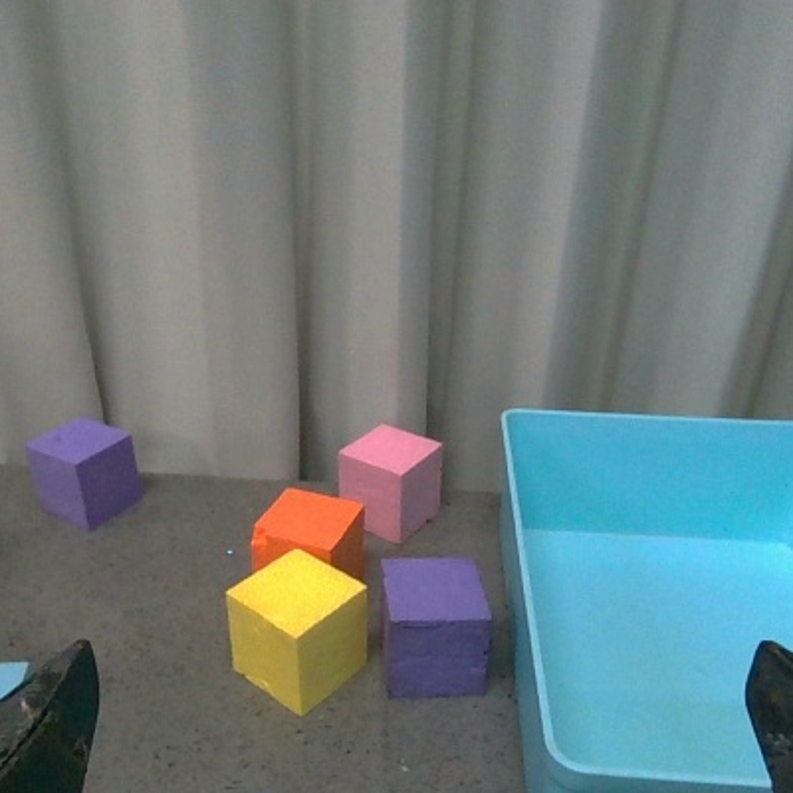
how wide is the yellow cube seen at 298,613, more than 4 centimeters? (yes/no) yes
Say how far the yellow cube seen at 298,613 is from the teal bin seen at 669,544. roughly 32.3 centimeters
